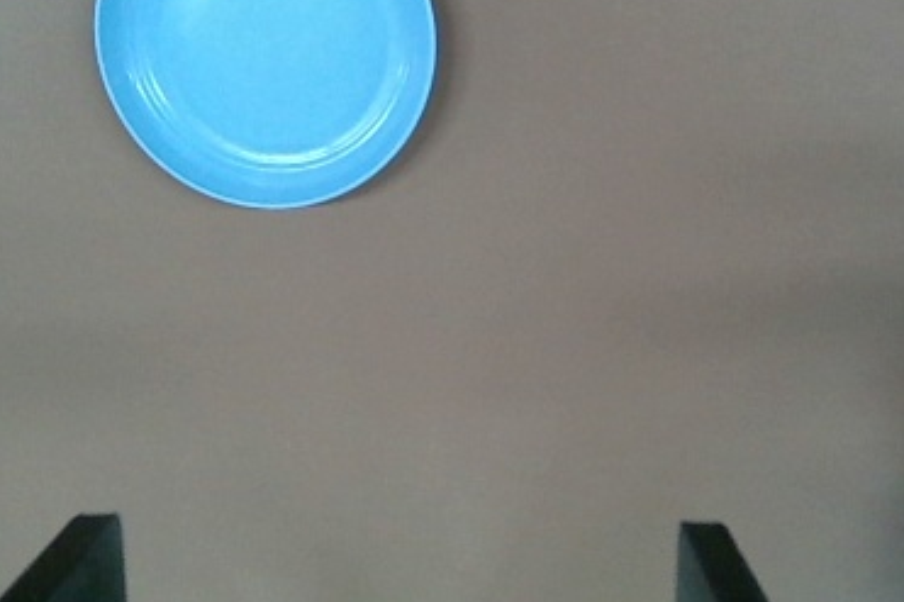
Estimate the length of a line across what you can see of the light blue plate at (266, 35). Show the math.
Physical size: about 20.2 cm
Edges: (93, 36), (437, 36)
Size in pixels = 437 - 93 = 344 px
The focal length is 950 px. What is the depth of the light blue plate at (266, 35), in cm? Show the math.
Distance from the camera = focal length * physical size / size in pixels = 950 * 20.2 / 344 = 55.8 cm
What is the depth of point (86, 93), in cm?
58.3
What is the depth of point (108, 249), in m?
0.610
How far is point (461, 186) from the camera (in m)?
0.592
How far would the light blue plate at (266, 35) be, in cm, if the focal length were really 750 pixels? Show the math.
Distance from the camera = focal length * physical size / size in pixels = 750 * 20.2 / 344 = 44.0 cm
